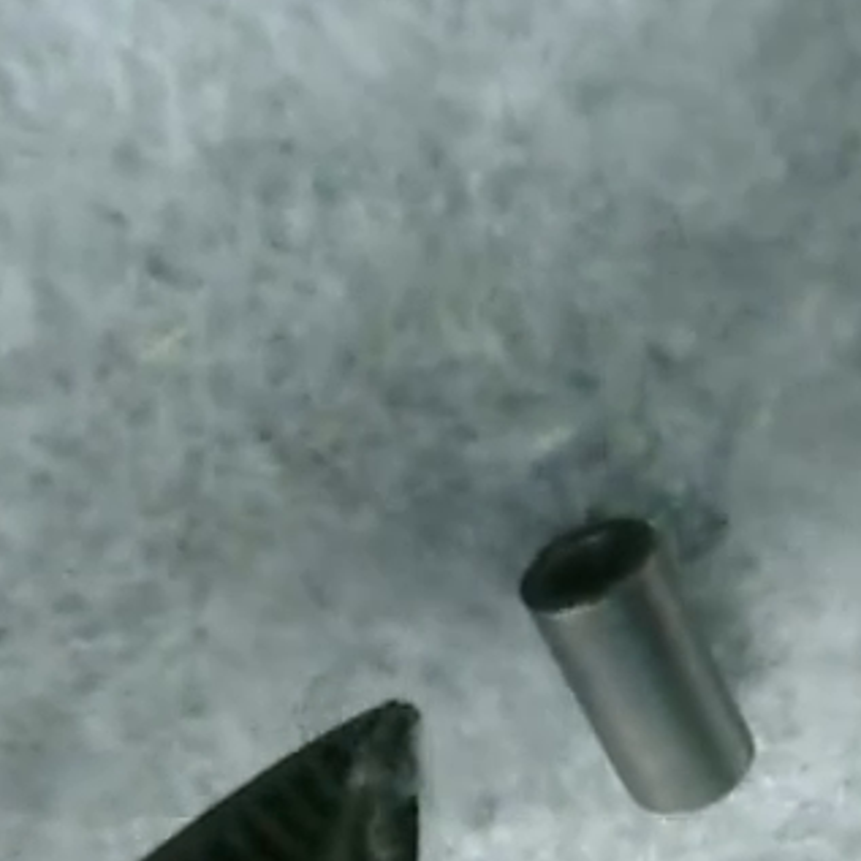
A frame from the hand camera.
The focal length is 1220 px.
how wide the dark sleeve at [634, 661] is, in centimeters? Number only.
1.7
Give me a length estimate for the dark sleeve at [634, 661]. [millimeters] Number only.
40
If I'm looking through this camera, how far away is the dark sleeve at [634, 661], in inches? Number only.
5.7
